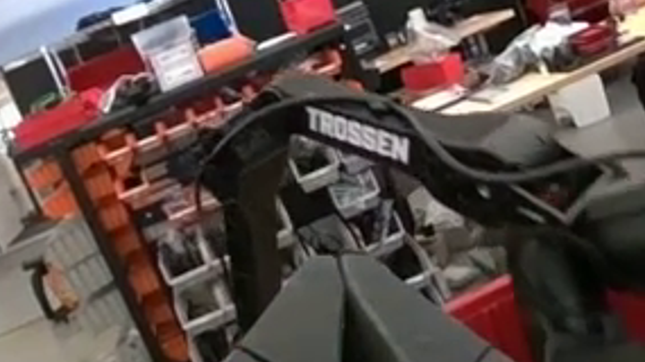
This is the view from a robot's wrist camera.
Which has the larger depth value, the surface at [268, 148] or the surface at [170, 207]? the surface at [170, 207]
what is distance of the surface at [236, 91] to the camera 240 cm
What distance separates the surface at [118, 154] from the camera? 248 cm
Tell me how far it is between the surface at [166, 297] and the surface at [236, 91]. 85 cm
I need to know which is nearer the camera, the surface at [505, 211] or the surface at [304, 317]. the surface at [304, 317]
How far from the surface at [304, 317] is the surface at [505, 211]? 40 cm
